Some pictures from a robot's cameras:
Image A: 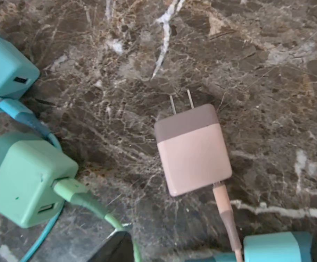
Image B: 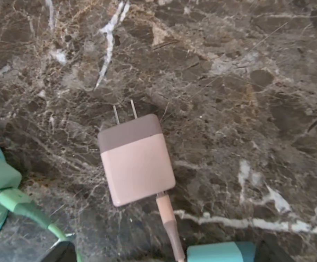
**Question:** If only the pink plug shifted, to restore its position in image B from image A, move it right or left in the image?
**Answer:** left

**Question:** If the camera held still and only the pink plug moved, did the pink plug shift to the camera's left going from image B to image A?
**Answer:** no

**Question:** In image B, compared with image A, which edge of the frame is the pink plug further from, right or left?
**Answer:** right

